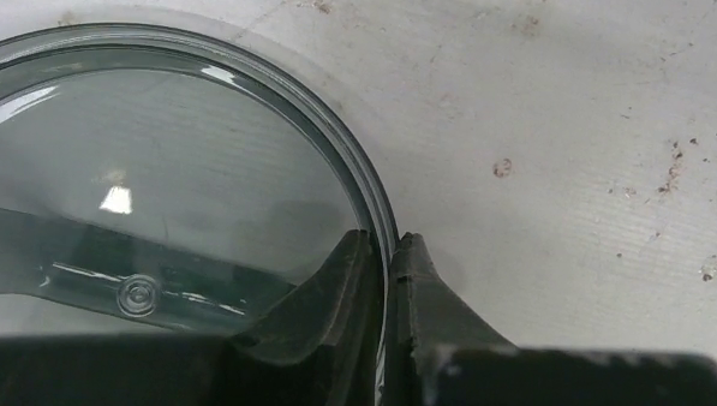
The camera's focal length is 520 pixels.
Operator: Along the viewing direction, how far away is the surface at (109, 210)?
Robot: ~16.6 cm.
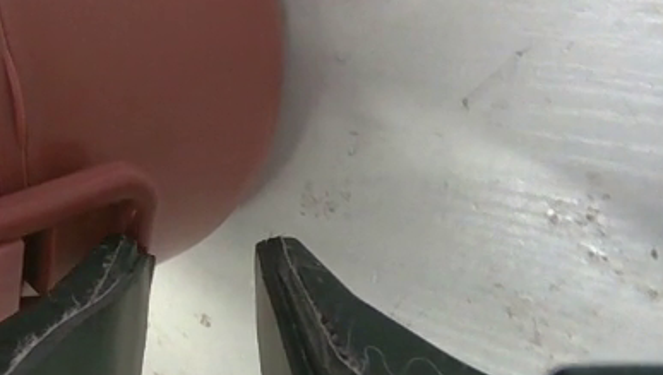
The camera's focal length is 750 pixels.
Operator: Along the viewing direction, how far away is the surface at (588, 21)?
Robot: ~16.2 cm.
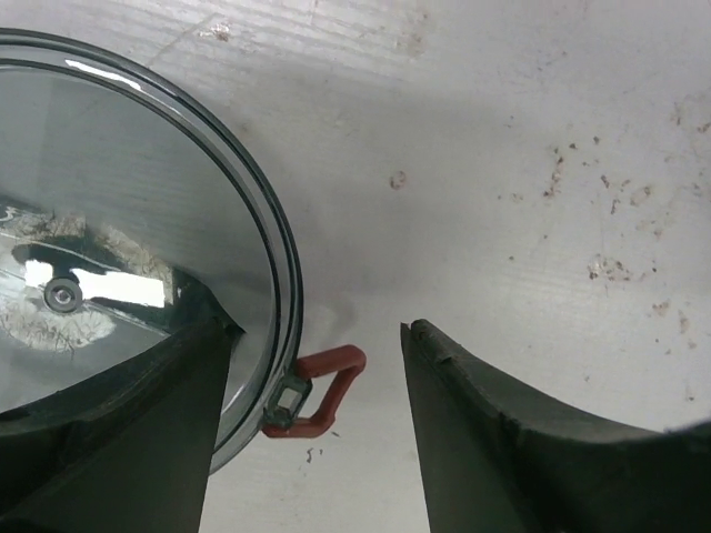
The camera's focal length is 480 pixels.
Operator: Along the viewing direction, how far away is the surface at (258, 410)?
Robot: ~15.3 cm.
